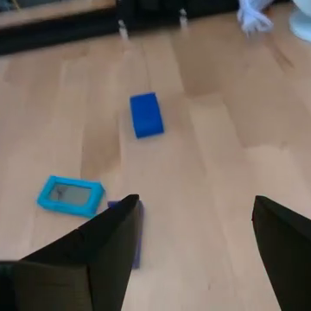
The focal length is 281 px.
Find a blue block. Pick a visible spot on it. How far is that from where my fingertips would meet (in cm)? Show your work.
Where the fingertips would meet: at (195, 207), depth ≈ 11.0 cm
Blue block: at (146, 115), depth ≈ 34.4 cm
Ahead = object depth - fingertip depth = 34.4 - 11.0 = 23.4 cm
Right of the fingertips ≈ -3.8 cm
Down from the fingertips ≈ -7.2 cm
Distance = sqrt(ahead^2 + right^2 + down^2) = sqrt(23.4^2 + (-3.8)^2 + (-7.2)^2) = 24.8 cm
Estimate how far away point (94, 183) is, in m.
0.29
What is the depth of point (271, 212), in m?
0.09
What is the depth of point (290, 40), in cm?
43.1
